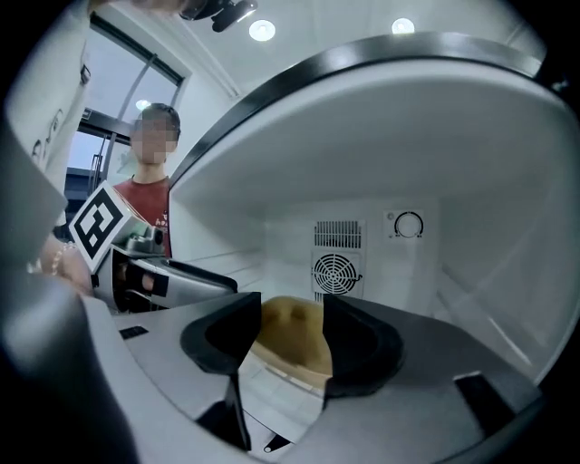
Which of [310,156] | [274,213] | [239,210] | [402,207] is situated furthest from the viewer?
[274,213]

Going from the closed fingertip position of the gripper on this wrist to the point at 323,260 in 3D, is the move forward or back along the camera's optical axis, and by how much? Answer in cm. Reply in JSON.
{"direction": "forward", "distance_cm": 14.5}

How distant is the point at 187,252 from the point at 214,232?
0.058 m

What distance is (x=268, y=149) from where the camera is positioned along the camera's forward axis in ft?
0.245

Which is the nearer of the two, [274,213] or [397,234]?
[397,234]

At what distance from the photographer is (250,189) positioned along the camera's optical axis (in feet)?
0.535

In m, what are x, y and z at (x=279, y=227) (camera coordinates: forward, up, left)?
(0.314, 0.003, 0.026)

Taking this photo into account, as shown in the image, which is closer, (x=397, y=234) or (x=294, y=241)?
(x=397, y=234)

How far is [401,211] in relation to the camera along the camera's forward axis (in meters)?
0.179

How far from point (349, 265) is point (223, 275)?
233 millimetres

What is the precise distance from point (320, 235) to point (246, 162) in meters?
0.201

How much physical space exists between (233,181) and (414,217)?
9.93 inches

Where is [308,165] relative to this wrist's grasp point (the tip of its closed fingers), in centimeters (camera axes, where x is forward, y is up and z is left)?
(-0.7, 10.2, -2.1)

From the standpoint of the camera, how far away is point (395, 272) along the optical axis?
188mm

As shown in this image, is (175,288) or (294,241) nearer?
(175,288)

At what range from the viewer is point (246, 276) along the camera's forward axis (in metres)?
0.291

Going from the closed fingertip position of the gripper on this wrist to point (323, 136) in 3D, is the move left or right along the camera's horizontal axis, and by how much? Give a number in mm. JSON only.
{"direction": "right", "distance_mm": 24}

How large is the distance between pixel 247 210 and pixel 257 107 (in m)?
0.248

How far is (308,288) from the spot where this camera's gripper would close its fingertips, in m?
0.198

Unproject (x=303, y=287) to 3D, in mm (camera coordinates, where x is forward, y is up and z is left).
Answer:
(290, -130, -27)

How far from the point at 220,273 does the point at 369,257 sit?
269mm

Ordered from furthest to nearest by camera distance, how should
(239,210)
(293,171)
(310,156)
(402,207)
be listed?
(239,210)
(402,207)
(293,171)
(310,156)

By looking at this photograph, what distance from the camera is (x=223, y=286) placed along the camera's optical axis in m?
0.115

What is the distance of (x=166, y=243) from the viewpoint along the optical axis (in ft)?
0.554

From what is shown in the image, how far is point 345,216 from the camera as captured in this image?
0.760 feet

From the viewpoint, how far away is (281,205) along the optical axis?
0.994 feet

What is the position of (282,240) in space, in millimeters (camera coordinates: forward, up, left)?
(312, -26, 20)
